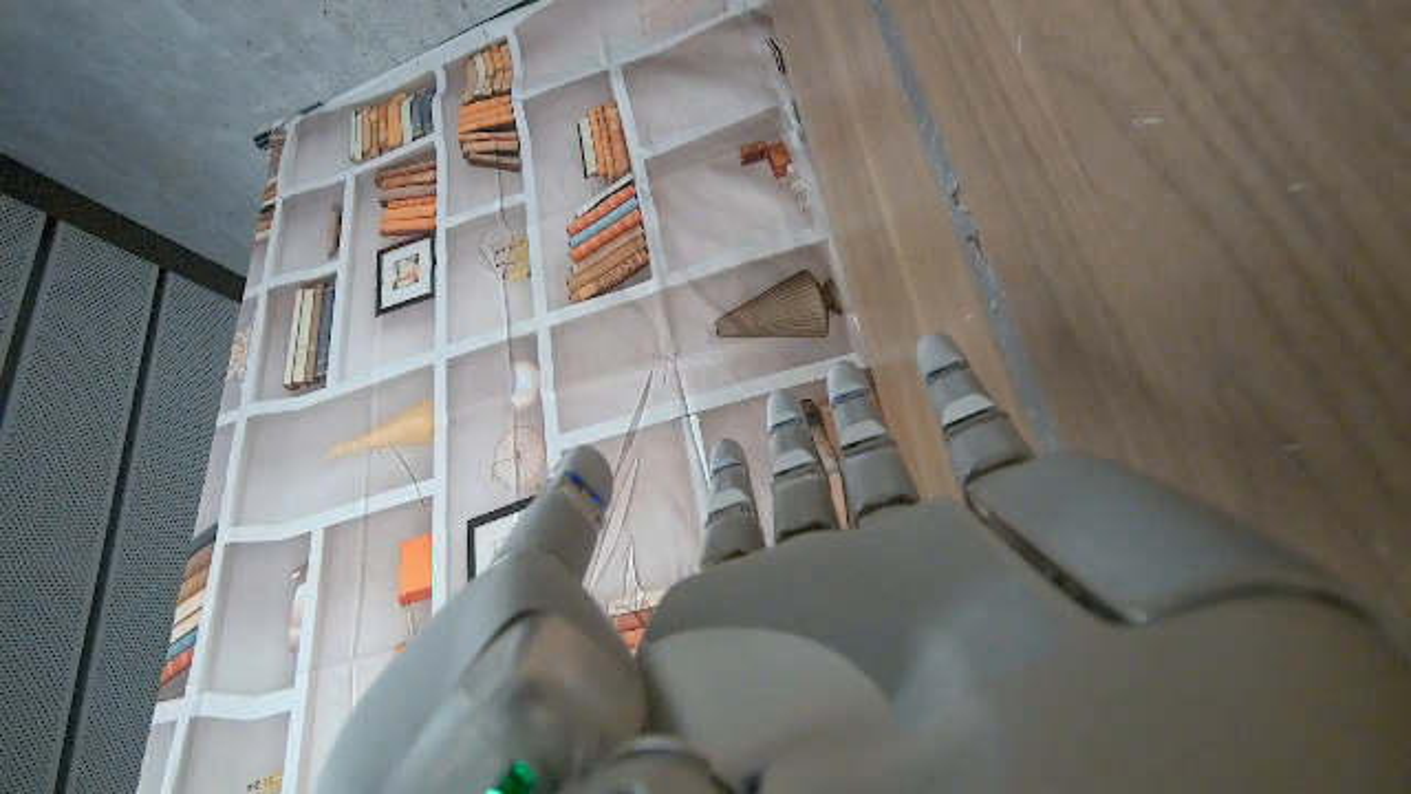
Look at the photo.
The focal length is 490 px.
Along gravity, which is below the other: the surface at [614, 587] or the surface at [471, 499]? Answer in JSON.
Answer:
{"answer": "surface at [614, 587]"}
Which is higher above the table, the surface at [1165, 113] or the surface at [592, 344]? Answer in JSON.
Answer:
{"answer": "surface at [592, 344]"}
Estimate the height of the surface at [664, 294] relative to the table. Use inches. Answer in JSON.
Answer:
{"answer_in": 7.9}
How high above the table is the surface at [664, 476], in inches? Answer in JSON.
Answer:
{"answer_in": 9.0}
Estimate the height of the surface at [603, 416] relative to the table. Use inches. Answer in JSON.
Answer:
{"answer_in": 11.3}
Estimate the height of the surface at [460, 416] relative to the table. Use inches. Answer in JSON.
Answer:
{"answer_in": 18.3}
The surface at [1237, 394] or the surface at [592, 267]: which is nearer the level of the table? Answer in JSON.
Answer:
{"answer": "surface at [1237, 394]"}
